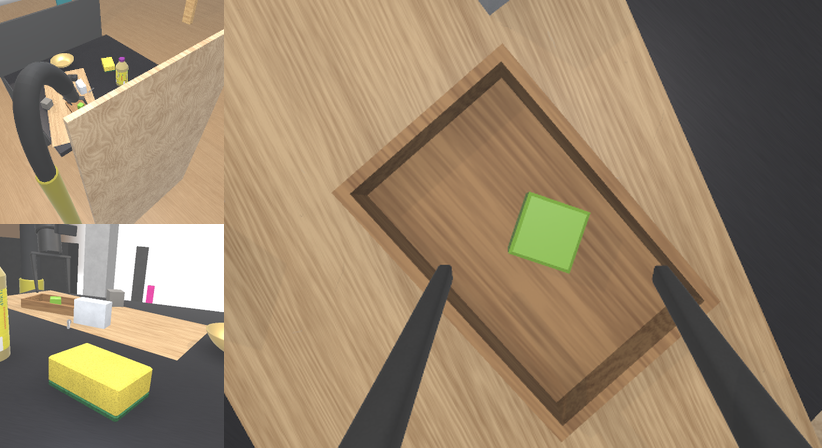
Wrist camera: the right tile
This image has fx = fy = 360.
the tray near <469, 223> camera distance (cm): 17.0
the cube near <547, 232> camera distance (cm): 14.5
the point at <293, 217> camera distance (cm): 16.9
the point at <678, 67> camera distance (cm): 17.5
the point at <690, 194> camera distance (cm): 17.8
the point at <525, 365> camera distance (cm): 17.5
